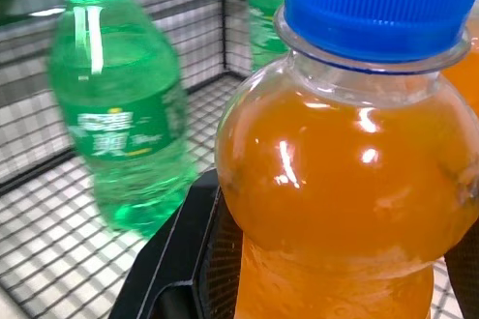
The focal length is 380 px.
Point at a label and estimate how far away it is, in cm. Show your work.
Position in the image: (134, 130)
Opposite edges: (70, 134), (184, 117)
Size in the image = √((184 - 70)² + (134 - 117)²) = 115 px
Real size ≈ 5.5 cm
Depth = focal length × real size / size in the image = 380 × 5.5 / 115 = 18.2 cm
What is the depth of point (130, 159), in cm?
19.0
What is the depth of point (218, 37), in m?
0.449
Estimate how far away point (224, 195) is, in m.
0.073
